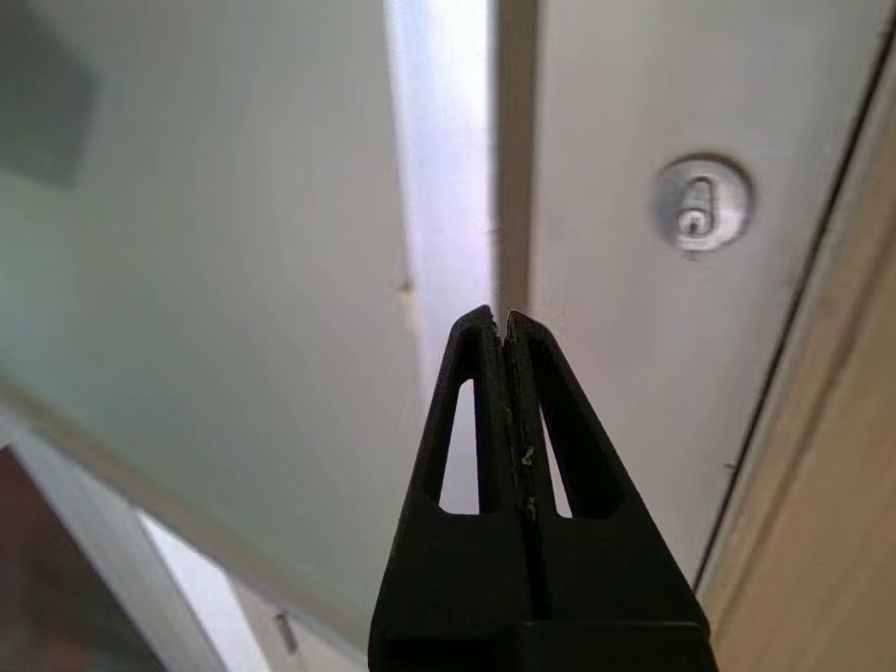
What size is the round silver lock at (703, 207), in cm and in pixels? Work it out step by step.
Actual span ≈ 5.0 cm
Endpoints: (703, 156), (703, 252)
Span in the image = 252 - 156 = 96 px
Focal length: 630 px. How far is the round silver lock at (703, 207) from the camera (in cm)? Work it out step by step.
Distance = focal length × actual span / span in the image = 630 × 5.0 / 96 = 32.8 cm
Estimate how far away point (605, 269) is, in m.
0.37
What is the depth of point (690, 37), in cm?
28.7
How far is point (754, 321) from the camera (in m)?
0.34
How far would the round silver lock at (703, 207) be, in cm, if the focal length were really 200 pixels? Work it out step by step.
Distance = focal length × actual span / span in the image = 200 × 5.0 / 96 = 10.4 cm
